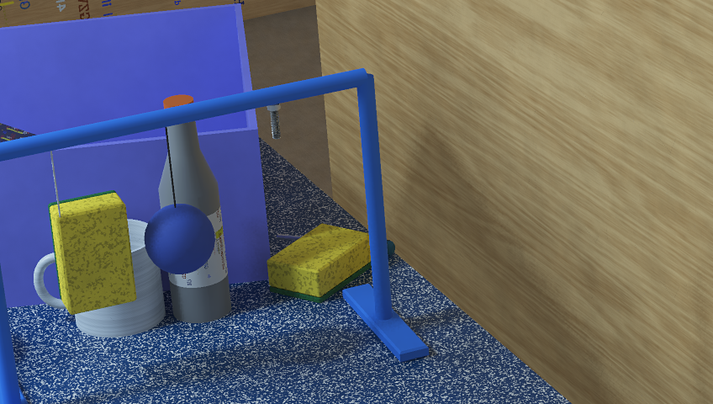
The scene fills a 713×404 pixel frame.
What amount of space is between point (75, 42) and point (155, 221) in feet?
1.97

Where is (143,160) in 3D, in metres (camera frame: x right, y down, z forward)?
(-0.217, -0.042, 2.432)

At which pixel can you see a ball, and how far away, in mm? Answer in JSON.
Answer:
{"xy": [179, 238], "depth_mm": 2229}

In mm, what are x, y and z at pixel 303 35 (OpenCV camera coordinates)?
(-127, -395, 5674)

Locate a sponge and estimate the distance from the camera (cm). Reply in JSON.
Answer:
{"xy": [92, 252], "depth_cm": 223.1}

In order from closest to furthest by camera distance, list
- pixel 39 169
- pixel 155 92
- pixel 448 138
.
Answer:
pixel 39 169 → pixel 155 92 → pixel 448 138

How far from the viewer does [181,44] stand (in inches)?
110.27

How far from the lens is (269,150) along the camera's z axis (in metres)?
2.82

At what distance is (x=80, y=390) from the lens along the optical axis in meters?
2.30

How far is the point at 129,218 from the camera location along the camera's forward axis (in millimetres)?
2456

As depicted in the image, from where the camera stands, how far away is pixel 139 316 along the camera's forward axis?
2400mm

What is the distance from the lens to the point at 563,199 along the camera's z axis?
2.74 m

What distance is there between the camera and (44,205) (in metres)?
2.44

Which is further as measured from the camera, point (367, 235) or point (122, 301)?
point (367, 235)

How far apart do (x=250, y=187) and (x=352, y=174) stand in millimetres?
909

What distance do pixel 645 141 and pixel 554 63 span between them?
0.658 feet

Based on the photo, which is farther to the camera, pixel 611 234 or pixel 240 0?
pixel 240 0

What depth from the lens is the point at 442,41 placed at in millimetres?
2955

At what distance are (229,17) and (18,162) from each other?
0.46 m
